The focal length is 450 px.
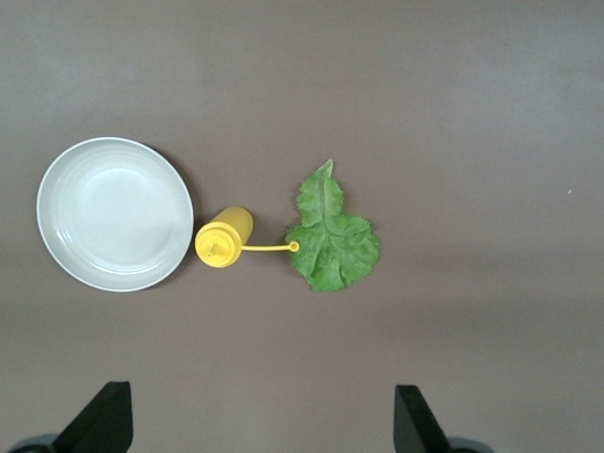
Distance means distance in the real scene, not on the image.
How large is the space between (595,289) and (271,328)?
451 mm

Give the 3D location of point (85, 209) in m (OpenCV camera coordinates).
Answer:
(-0.282, -0.022, 0.580)

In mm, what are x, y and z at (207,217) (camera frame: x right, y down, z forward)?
(-125, -11, 591)

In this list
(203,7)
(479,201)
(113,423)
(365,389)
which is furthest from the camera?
(365,389)

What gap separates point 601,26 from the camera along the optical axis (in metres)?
0.556

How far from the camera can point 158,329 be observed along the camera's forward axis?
61.9cm

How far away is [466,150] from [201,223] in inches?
14.05

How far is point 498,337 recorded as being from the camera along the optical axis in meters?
0.629

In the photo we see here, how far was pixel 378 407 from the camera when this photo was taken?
64.6 centimetres

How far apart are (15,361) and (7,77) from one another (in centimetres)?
38.6

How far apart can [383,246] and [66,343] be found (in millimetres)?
460

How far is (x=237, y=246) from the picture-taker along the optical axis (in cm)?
44.9

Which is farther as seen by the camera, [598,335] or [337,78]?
[598,335]

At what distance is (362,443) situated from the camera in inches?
25.85

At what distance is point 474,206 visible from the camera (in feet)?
1.951

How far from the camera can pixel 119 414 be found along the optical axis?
13.9 cm

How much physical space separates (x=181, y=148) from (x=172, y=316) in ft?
0.753

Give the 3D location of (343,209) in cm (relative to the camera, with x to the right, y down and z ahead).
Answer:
(5.4, -2.2, 59.3)

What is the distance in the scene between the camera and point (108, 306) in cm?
61.1

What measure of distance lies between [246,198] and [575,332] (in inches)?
19.51

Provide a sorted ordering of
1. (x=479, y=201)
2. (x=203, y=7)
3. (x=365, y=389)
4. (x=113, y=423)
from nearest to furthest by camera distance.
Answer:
1. (x=113, y=423)
2. (x=203, y=7)
3. (x=479, y=201)
4. (x=365, y=389)

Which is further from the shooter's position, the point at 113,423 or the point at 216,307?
the point at 216,307

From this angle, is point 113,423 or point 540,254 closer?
point 113,423
